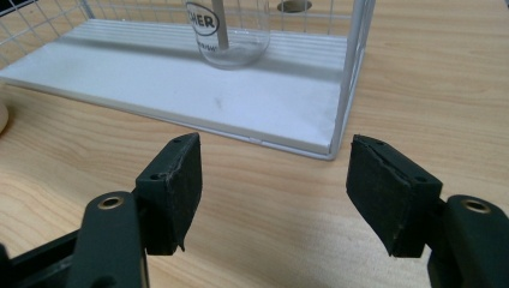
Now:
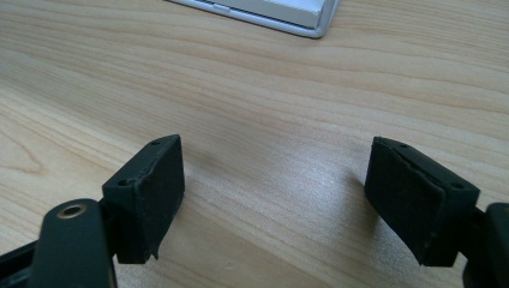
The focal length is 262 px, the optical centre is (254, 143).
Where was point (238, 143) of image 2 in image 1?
[274, 256]
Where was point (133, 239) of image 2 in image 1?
on the gripper
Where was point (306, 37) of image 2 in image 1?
[322, 160]
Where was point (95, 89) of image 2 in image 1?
hidden
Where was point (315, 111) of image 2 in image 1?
[333, 225]
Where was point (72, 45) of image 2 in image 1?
hidden
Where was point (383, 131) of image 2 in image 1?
hidden
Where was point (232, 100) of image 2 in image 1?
[267, 218]
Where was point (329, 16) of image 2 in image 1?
[338, 145]
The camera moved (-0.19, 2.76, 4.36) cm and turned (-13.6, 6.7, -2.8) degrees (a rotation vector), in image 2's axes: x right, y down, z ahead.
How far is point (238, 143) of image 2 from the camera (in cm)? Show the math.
In image 1: (274, 256)
Lens distortion: small
With the camera's turn undone = (274, 256) rotated by (13.6, -6.7, 2.8) degrees = (239, 188)
Disparity in y = 188 - 143 = 45 px
Pixels from centre = 188 - 143 = 45 px
Depth = (focal length × move down - pixels from centre × move ahead) / disparity = (262 × 2.76 - 45 × 4.36) / 45 = (723.12 - 196.2) / 45 = 526.92 / 45 = 11.7 cm
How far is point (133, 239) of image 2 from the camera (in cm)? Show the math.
In image 1: it moves with the camera, so can't triangulate
Depth by eye ≈ 6.4 cm
